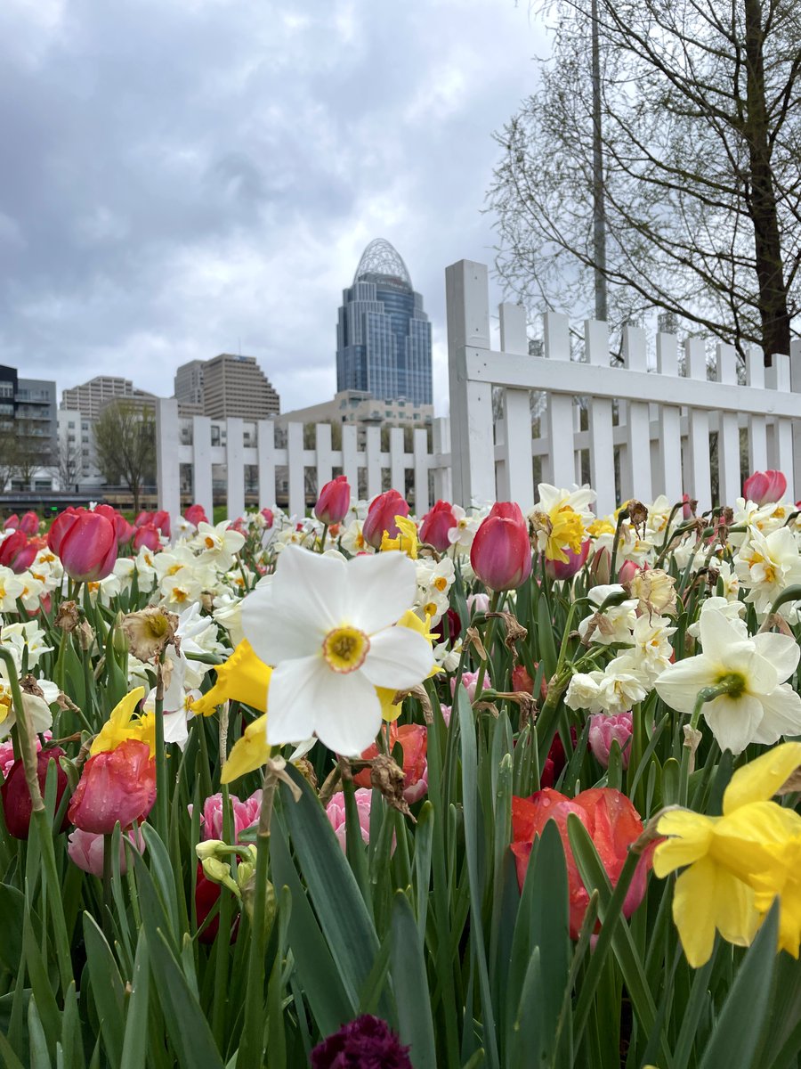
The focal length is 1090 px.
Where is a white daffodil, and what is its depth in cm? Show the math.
Position in the image: (335, 643)
Edge pixels: (319, 738), (349, 560)
Span in the image = sqrt((349 - 319)^2 + (738 - 560)^2) = 181 px
True span ≈ 6.7 cm
Depth = focal length * true span / span in the image = 1090 * 6.7 / 181 = 40.3 cm
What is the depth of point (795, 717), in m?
0.475
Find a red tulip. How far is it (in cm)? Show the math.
Position in the image: (602, 829)
Edge pixels: (513, 797), (645, 878)
Span in the image = sqrt((645 - 513)^2 + (878 - 797)^2) = 155 px
True span ≈ 6.9 cm
Depth = focal length * true span / span in the image = 1090 * 6.9 / 155 = 48.5 cm
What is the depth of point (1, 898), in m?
0.515
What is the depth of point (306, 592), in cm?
40.9
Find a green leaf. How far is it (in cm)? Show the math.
Position in the image: (330, 886)
Edge pixels: (292, 769), (358, 999)
Span in the image = sqrt((358 - 292)^2 + (999 - 769)^2) = 239 px
True span ≈ 9.9 cm
Depth = focal length * true span / span in the image = 1090 * 9.9 / 239 = 45.2 cm
